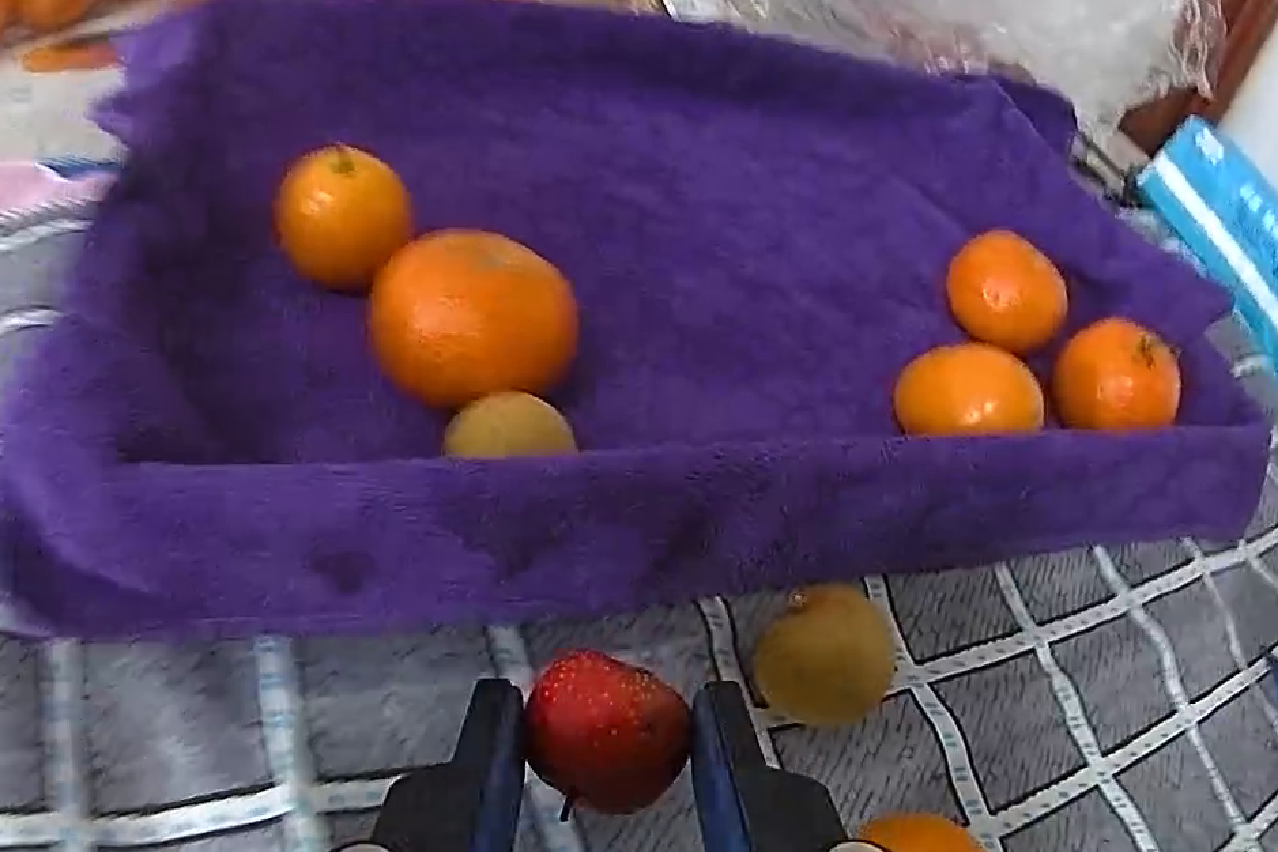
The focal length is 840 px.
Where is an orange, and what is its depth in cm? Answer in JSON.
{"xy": [471, 312], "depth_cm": 15.3}
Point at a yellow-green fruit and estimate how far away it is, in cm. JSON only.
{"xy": [826, 651], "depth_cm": 14.3}
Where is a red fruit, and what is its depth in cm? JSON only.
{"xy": [607, 724], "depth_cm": 10.8}
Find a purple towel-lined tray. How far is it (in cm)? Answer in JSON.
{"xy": [751, 214], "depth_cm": 25.3}
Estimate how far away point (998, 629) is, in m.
0.182
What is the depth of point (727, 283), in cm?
22.7
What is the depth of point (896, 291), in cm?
24.5
